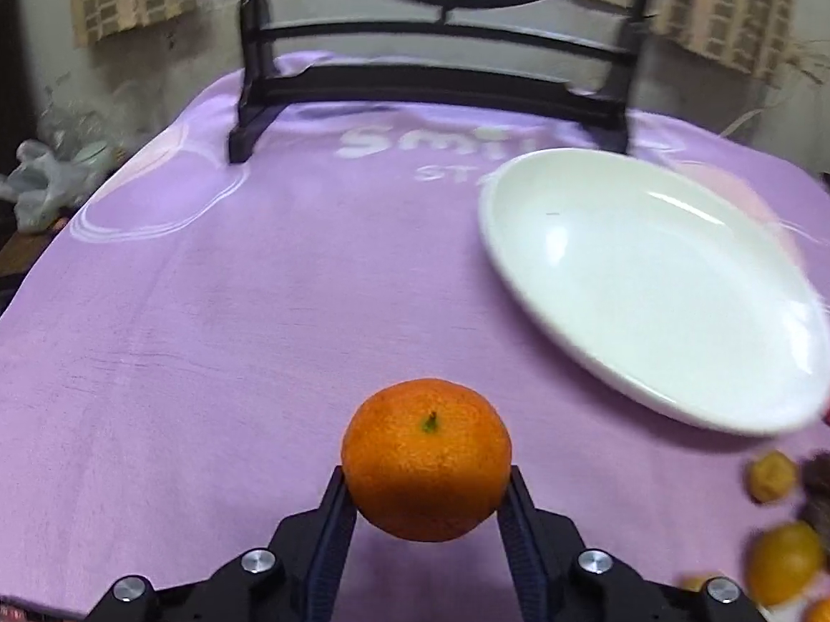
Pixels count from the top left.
Do you think the white plate at (675, 298) or the orange at (425, 453) is closer to the camera? Use a full sentence.
Answer: Measured from the camera, the closer of the white plate at (675, 298) and the orange at (425, 453) is the orange.
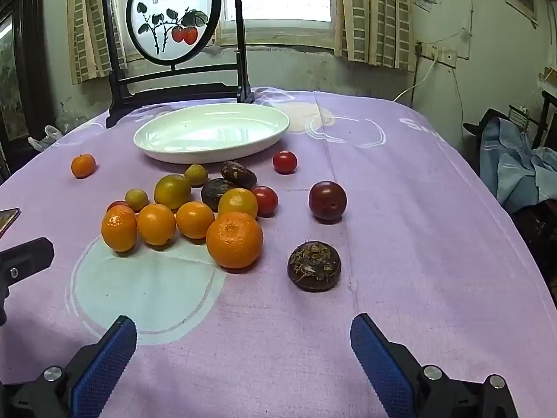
Do you think the pale circle at (168, 290) or the white oval plate is closer to the camera? Use a full sentence.
Answer: Measured from the camera, the closer of the pale circle at (168, 290) and the white oval plate is the pale circle.
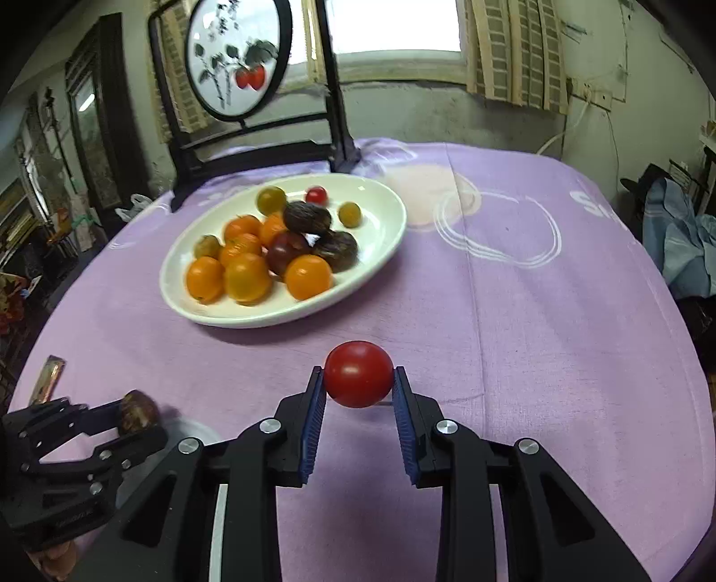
Do you think the plate at (379, 235) or the black stand at (341, 154) is closer to the camera? Use a full sentence.
Answer: Measured from the camera, the closer of the plate at (379, 235) and the black stand at (341, 154) is the plate.
